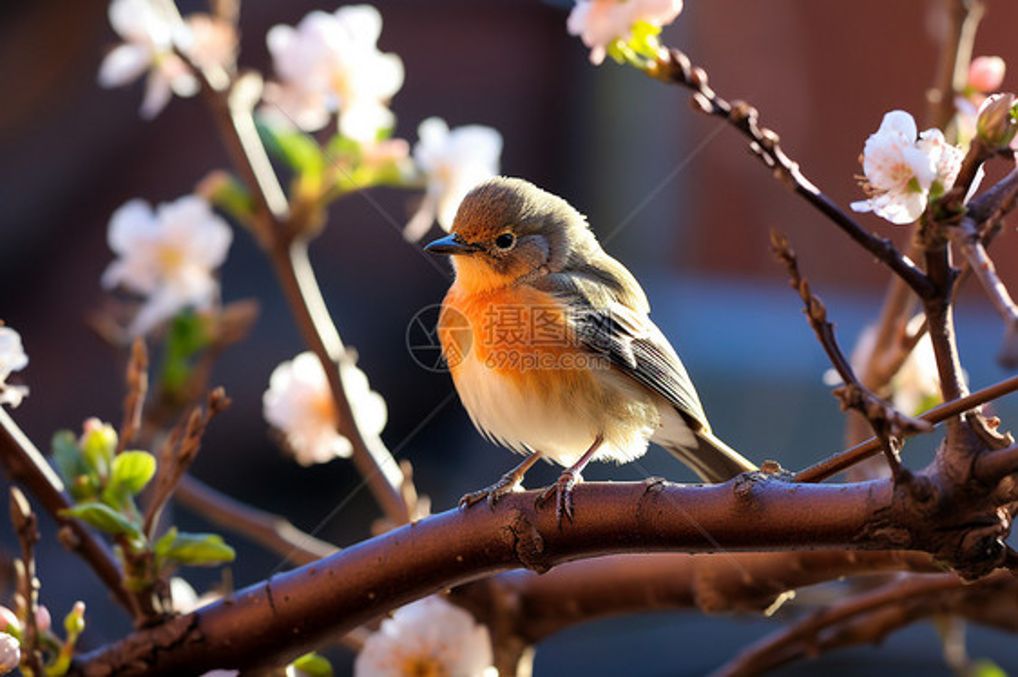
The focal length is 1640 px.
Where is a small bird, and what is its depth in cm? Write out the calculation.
Pixel: (560, 344)
Endpoints: (462, 203), (705, 478)
Span in pixels = sqrt((705 - 462)^2 + (478 - 203)^2) = 367 px
Real span ≈ 11.5 cm
Distance from the camera = focal length * real span / span in pixels = 1640 * 11.5 / 367 = 51.4 cm
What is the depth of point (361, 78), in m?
0.553
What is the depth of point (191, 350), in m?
0.582
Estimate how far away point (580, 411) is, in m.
0.503
